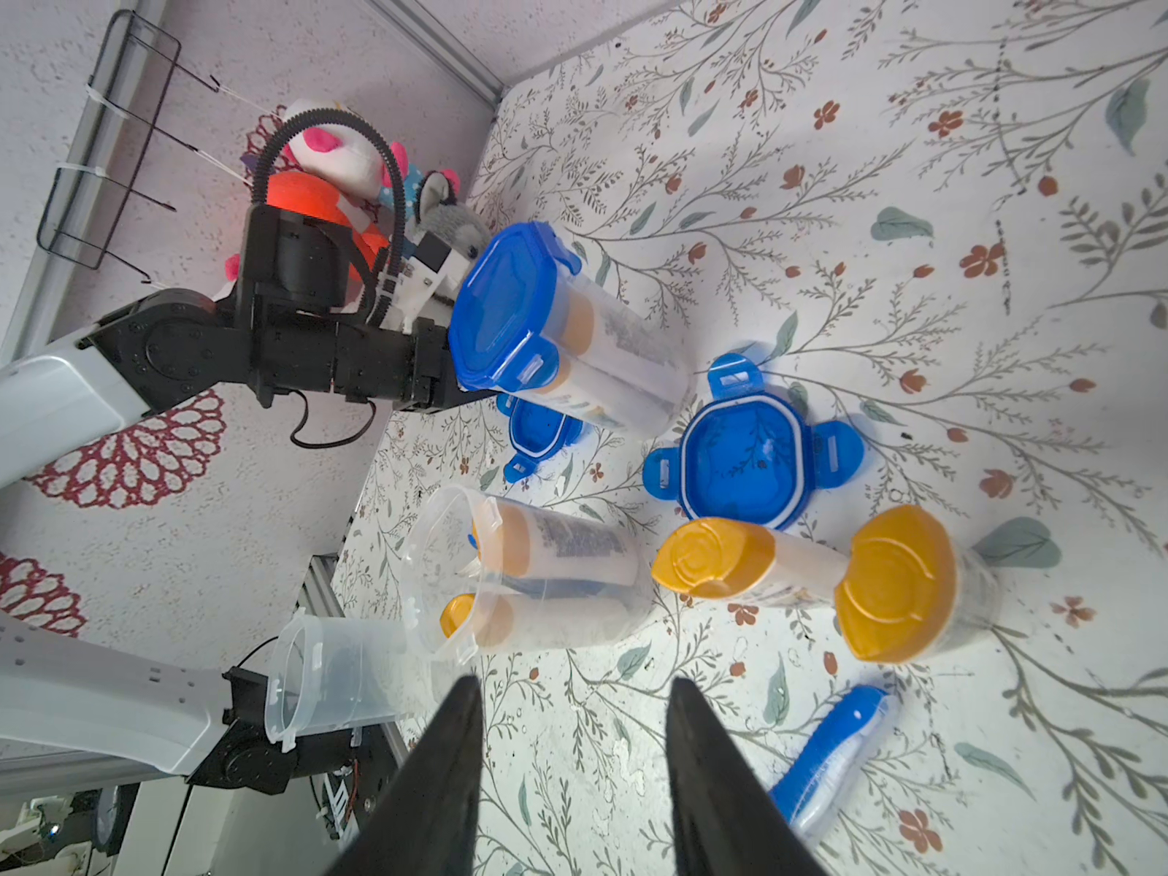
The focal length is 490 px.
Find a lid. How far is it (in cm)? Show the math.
Position in the image: (893, 597)
Edges: (875, 661), (923, 509)
Span in pixels = √((923 - 875)² + (661 - 509)²) = 159 px
True span ≈ 4.0 cm
Distance = focal length · true span / span in pixels = 490 · 4.0 / 159 = 12.3 cm
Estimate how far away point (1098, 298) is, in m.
0.203
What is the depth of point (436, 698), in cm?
42.3
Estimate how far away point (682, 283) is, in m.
0.368
